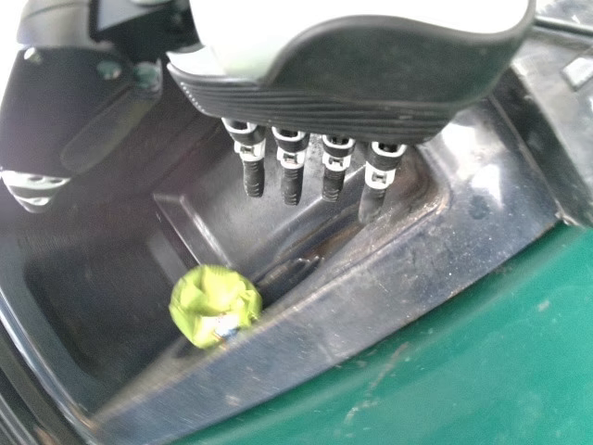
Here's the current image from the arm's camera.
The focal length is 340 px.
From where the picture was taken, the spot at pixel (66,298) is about 263 mm away.
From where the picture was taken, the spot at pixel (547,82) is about 95 mm away.
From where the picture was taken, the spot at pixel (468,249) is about 138 mm away.
